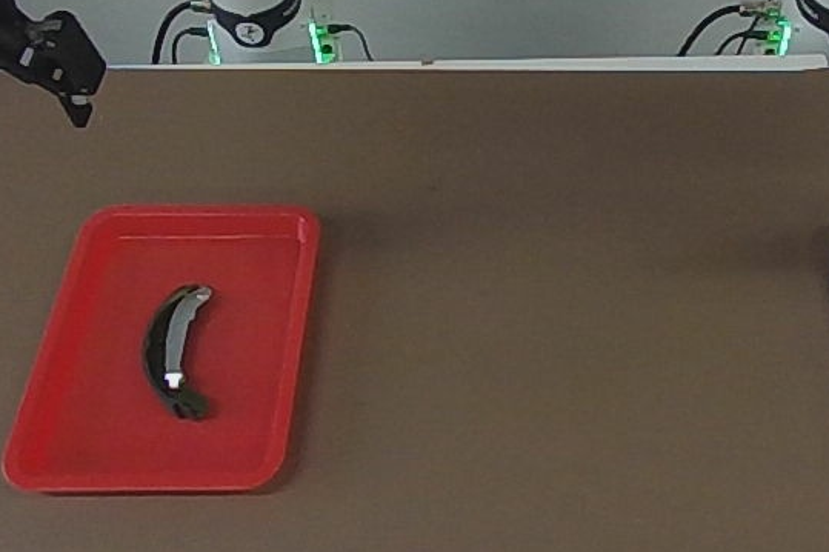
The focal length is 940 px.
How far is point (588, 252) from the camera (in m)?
1.075
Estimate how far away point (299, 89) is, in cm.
121.2
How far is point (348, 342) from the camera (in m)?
1.000
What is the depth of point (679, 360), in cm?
99.5
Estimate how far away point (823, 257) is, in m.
1.074
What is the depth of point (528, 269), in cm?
105.8
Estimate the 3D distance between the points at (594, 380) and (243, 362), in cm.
36.5
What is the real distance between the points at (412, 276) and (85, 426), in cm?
35.9
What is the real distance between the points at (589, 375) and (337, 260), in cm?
31.3
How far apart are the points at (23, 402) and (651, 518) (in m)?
0.625
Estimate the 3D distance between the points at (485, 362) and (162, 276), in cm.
37.4
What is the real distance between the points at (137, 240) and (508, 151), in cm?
44.0
